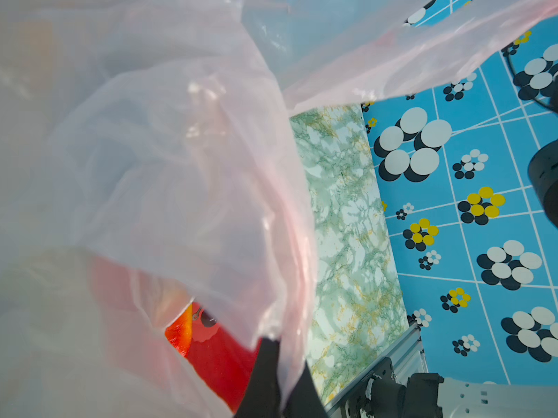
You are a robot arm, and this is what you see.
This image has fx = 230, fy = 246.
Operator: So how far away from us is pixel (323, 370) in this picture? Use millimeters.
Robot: 429 mm
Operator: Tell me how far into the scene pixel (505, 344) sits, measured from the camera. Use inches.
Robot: 23.8 in
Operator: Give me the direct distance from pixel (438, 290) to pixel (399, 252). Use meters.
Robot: 0.136 m
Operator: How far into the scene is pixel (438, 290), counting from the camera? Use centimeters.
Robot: 70.1 cm
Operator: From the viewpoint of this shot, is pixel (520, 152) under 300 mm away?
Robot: No
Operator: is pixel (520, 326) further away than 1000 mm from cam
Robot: No
